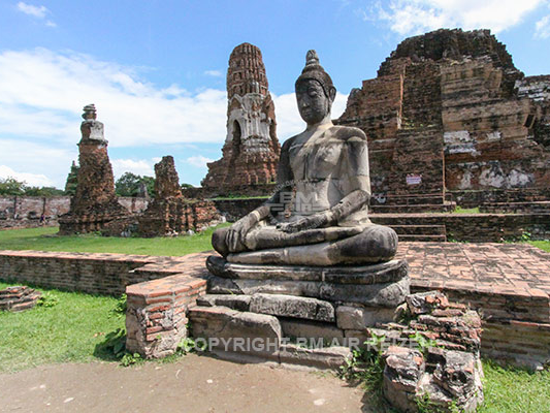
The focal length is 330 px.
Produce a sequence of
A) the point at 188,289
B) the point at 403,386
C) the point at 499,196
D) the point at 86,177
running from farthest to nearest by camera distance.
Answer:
the point at 86,177, the point at 499,196, the point at 188,289, the point at 403,386

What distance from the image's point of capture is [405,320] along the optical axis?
2.77m

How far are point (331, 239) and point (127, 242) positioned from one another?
9232 mm

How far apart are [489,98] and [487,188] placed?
5.90m

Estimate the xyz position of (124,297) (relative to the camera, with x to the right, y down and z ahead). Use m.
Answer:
(-2.14, 1.31, 4.91)

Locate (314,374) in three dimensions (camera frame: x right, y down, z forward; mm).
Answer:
(320, 1347, 2648)

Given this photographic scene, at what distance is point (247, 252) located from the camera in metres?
3.43

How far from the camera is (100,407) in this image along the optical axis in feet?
8.03

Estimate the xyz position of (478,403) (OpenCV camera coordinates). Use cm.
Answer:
(129, 125, 202)

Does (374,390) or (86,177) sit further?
(86,177)

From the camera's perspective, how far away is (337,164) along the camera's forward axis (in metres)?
3.56

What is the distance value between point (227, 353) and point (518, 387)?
2337 mm

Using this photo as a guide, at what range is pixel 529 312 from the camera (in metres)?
2.57

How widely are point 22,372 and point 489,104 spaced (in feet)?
49.4

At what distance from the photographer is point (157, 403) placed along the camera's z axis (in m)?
2.43

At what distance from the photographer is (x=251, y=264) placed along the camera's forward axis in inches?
133

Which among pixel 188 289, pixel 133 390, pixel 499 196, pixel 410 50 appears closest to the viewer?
pixel 133 390

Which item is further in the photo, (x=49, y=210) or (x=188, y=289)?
(x=49, y=210)

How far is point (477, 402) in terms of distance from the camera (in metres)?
2.01

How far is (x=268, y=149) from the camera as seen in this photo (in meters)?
21.1

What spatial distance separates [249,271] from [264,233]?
39 centimetres

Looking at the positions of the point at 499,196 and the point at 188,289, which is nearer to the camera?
the point at 188,289

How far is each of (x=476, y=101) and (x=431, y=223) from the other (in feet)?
30.2
